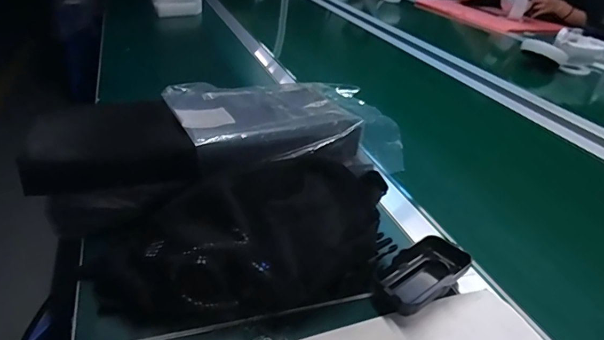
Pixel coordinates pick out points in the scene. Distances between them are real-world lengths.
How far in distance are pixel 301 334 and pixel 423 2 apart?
1.760 metres

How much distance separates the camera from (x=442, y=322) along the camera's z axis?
0.390 m

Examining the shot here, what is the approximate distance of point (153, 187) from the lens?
1.494 feet

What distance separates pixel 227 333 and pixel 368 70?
186.8 centimetres

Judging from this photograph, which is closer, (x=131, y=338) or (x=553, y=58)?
(x=131, y=338)

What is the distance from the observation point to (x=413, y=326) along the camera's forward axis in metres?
0.385

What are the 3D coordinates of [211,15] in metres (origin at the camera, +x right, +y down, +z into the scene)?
(-0.276, -0.468, 1.271)

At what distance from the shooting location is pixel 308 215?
406 millimetres

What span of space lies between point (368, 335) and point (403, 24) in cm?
176.5

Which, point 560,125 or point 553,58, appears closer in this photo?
point 560,125

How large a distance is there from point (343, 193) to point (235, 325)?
0.161 m

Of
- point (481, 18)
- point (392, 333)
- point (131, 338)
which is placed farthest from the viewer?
point (481, 18)

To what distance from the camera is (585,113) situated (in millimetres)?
1264

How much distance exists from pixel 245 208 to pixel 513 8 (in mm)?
1589

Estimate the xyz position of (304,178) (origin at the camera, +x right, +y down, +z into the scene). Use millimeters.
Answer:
(2, 8, 447)

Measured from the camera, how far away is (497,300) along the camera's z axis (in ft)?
1.358

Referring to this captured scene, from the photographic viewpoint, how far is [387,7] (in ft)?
6.209

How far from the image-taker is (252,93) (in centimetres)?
56.6

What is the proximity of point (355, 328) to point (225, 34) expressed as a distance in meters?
1.115

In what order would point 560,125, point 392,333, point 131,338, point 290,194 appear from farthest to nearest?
point 560,125 > point 290,194 > point 392,333 > point 131,338

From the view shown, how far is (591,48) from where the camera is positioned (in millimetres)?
1102

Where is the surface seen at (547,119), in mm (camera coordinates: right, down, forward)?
(540, -112, 970)

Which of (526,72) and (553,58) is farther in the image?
(526,72)
